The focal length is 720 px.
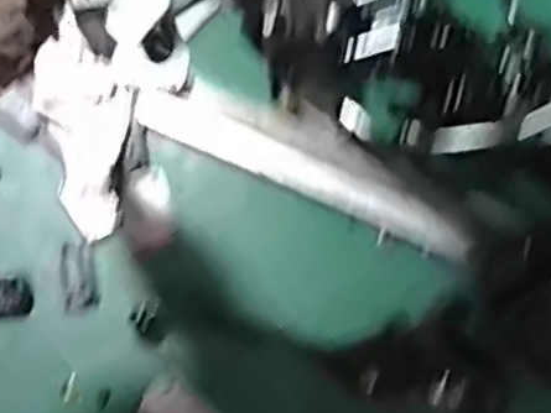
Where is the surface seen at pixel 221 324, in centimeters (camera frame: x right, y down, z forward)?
(-3.3, 7.2, 43.4)

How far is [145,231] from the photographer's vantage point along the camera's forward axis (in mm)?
470

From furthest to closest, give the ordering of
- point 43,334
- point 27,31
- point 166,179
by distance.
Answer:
point 166,179
point 43,334
point 27,31

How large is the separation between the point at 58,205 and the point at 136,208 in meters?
0.051

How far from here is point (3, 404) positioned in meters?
0.423

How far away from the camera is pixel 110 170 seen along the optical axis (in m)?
0.485

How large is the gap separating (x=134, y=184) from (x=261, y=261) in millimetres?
101

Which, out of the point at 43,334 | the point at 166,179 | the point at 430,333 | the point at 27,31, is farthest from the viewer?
the point at 166,179

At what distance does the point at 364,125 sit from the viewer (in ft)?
1.636

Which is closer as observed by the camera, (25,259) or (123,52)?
(25,259)

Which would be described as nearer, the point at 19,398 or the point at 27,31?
the point at 27,31

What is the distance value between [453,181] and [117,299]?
0.228 metres

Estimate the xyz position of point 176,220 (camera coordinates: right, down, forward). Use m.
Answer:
(-0.065, 0.010, 0.474)

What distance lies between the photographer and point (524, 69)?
464 millimetres

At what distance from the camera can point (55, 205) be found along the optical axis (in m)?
0.475

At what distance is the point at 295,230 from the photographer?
1.557 ft

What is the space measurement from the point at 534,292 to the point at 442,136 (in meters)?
0.121

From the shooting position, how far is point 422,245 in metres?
0.466

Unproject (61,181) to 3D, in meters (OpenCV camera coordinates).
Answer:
(-0.143, -0.017, 0.483)

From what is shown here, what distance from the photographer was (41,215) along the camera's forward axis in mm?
473

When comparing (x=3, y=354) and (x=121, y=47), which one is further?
(x=121, y=47)

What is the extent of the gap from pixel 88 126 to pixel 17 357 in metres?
0.164
